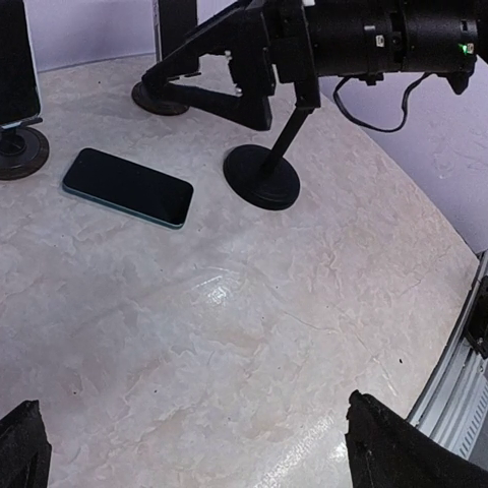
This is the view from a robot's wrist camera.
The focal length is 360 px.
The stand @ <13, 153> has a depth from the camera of 38.2 cm.
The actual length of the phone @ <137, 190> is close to 14.5 cm.
